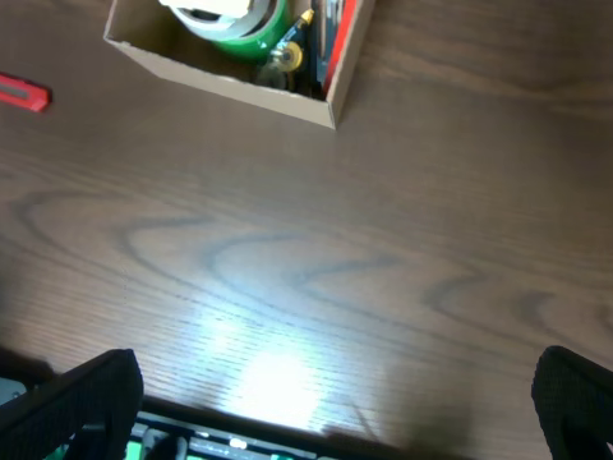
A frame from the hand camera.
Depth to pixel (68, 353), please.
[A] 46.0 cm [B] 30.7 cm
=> A
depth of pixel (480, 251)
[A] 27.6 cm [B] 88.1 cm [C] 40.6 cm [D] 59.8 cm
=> C
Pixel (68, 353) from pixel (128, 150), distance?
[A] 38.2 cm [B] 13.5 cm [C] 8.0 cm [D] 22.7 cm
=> D
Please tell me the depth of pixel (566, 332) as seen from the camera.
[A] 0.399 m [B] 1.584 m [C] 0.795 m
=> A
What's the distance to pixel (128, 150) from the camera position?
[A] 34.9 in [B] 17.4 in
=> B
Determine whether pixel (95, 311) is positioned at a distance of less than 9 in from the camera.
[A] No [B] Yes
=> A
